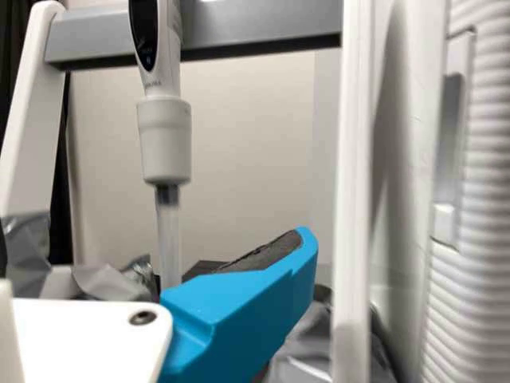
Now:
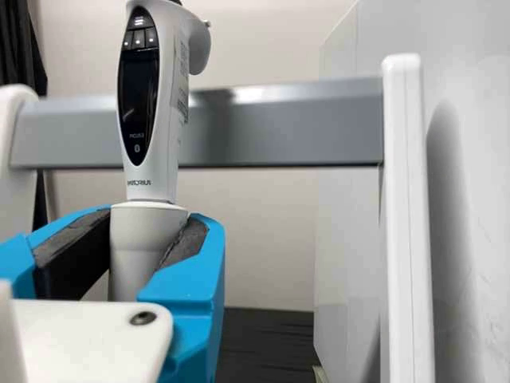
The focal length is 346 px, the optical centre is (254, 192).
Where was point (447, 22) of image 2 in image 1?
out of view
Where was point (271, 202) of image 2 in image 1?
[277, 170]
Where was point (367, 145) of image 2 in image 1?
[329, 20]
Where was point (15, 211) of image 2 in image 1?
[46, 102]
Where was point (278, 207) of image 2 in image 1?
[284, 175]
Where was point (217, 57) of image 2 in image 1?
hidden
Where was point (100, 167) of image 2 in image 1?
[115, 59]
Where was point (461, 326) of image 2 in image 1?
[404, 170]
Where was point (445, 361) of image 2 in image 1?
[394, 208]
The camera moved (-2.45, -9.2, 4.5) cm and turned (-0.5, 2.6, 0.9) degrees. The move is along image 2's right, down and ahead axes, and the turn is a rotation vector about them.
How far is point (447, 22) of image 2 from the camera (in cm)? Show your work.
In image 1: out of view, so can't triangulate
Estimated depth ≈ 20.0 cm
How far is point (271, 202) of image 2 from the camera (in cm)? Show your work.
In image 1: (277, 170)
Lens distortion: small
Corrected for the turn = (277, 170) rotated by (0.5, -2.6, -0.9) degrees = (261, 167)
Shift in y = 167 - 202 = -35 px
Pixels from centre = 167 - 192 = -25 px
Depth = (focal length × move down - pixels from centre × move ahead) / shift = (346 × (-9.2) - (-25) × 4.5) / (-35) = (-3183.2 - (-112.5)) / (-35) = -3070.7 / (-35) = 87.7 cm
